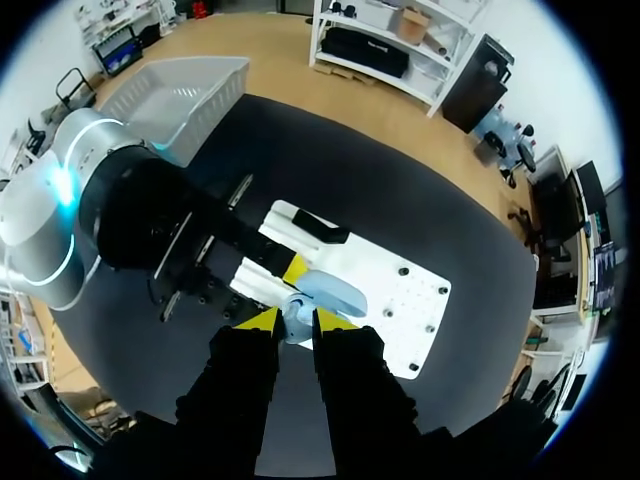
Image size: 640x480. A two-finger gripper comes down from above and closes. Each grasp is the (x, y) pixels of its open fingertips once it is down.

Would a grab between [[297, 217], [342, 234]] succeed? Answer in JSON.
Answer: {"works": false, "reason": "too_narrow"}

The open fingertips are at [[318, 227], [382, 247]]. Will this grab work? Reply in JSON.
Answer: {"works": false, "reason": "finger_hits_object"}

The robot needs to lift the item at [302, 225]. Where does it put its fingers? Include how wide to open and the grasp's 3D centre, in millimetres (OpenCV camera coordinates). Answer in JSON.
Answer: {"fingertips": [[311, 245], [324, 217]], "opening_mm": 42, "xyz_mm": [15, -3, 266]}

